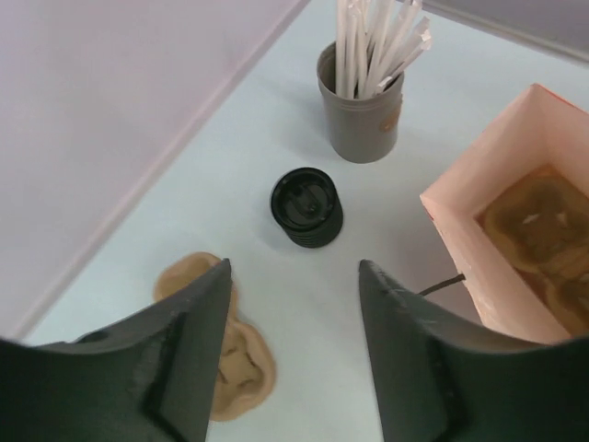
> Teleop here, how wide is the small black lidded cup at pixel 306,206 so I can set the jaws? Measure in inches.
3.4 in
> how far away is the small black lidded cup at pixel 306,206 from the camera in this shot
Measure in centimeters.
48.0 cm
